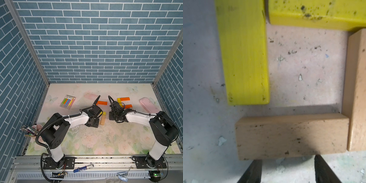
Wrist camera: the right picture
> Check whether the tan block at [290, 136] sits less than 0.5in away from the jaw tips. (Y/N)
N.
